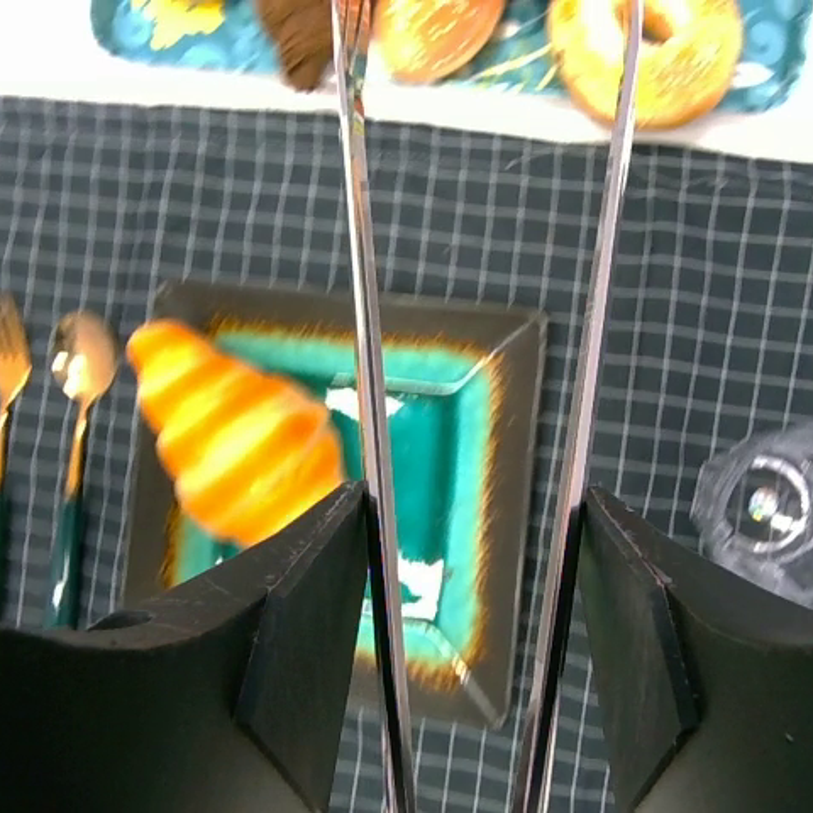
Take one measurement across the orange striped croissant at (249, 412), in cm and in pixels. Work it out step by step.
Physical size ≈ 7.3 cm
Endpoints: (158, 452), (302, 389)
Apparent size = √((302 - 158)² + (452 - 389)²) = 157 px
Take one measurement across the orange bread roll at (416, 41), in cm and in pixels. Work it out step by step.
Physical size ≈ 5.3 cm
Endpoints: (376, 41), (486, 41)
Apparent size = 486 - 376 = 110 px
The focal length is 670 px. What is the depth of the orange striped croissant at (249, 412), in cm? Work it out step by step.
Distance = focal length × physical size / apparent size = 670 × 7.3 / 157 = 31.2 cm
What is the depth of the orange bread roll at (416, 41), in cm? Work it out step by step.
Distance = focal length × physical size / apparent size = 670 × 5.3 / 110 = 32.3 cm
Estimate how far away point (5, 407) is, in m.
0.379
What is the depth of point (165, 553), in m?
0.348
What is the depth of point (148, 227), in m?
0.367
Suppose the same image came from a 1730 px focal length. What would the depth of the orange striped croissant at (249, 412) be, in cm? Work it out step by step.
Distance = focal length × physical size / apparent size = 1730 × 7.3 / 157 = 80.4 cm
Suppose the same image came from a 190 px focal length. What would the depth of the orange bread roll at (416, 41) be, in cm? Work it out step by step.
Distance = focal length × physical size / apparent size = 190 × 5.3 / 110 = 9.2 cm
